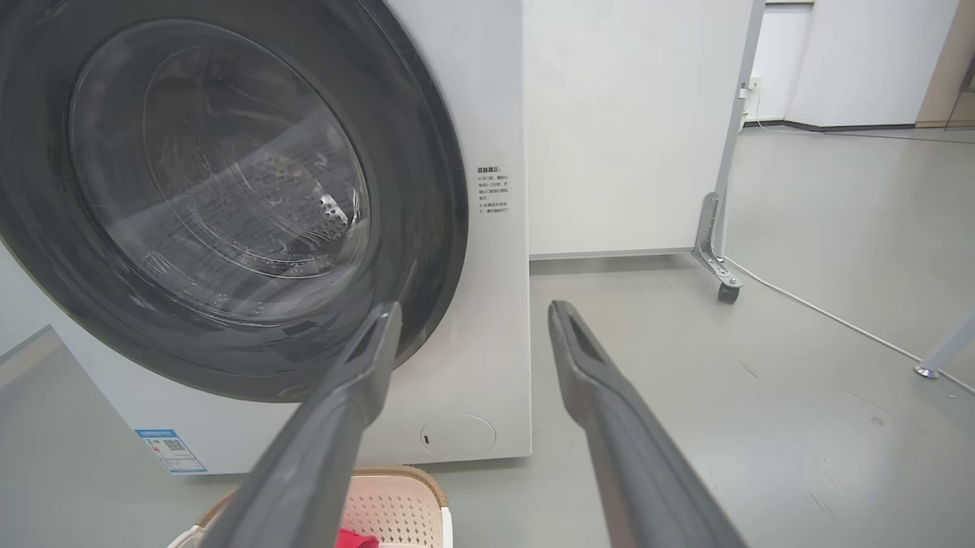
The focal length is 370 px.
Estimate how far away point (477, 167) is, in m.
0.365
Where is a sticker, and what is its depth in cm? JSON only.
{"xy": [492, 180], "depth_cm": 37.2}
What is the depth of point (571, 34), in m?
0.821
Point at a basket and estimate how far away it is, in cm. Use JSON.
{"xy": [394, 511], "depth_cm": 49.4}
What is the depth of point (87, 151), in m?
0.350
